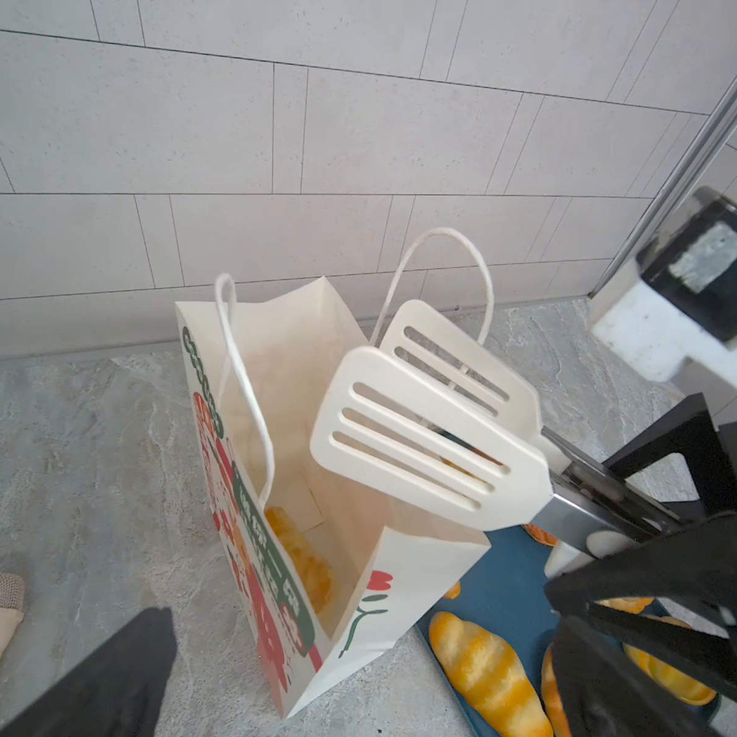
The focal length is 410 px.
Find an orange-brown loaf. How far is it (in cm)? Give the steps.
Position in the image: (478, 658)
Opposite edges: (460, 693), (519, 661)
Size in the image = √((519 − 460)² + (693 − 661)²) = 67 px
Real size ≈ 6.2 cm
Distance = focal length × real size / size in the image = 410 × 6.2 / 67 = 37.9 cm
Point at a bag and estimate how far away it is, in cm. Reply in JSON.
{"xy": [383, 579], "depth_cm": 20.0}
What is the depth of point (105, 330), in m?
0.575
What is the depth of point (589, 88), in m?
0.577
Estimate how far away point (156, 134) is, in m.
0.440
